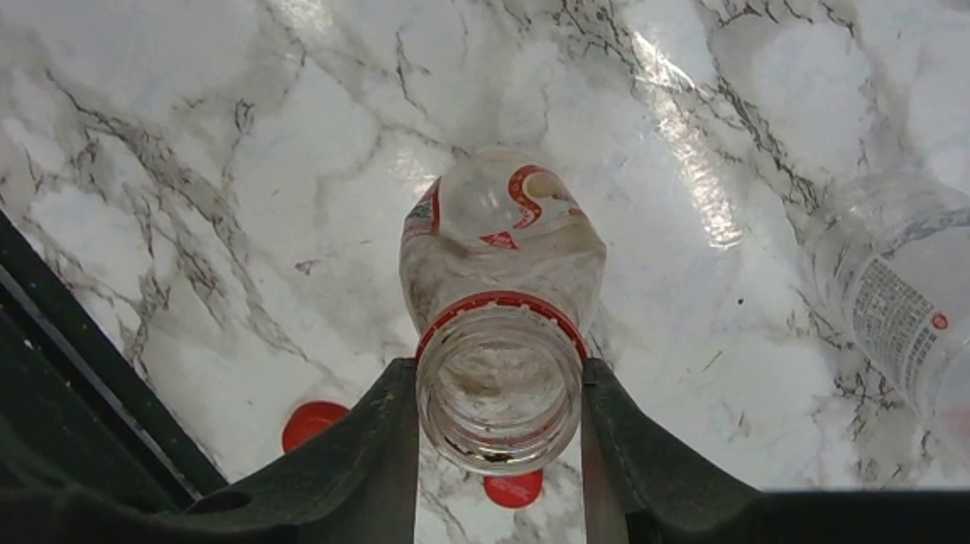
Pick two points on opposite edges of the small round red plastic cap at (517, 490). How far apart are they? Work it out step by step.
Physical size ≈ 2.8 cm
Endpoints: (486, 494), (542, 487)
Size in the image = sqrt((542 - 486)^2 + (494 - 487)^2) = 56 px
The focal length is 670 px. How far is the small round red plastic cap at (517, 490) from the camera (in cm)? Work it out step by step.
Depth = focal length * physical size / size in the image = 670 * 2.8 / 56 = 33.5 cm
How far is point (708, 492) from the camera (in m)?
0.074
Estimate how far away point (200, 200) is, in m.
0.287
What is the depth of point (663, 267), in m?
0.292
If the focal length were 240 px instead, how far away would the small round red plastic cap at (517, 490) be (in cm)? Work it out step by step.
Depth = focal length * physical size / size in the image = 240 * 2.8 / 56 = 12.0 cm
